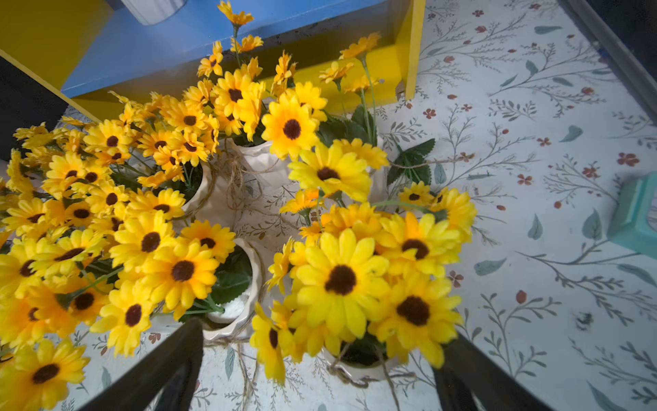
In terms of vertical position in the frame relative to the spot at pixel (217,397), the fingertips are further up.
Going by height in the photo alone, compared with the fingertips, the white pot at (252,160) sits higher.
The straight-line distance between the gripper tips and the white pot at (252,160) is 0.237 meters.
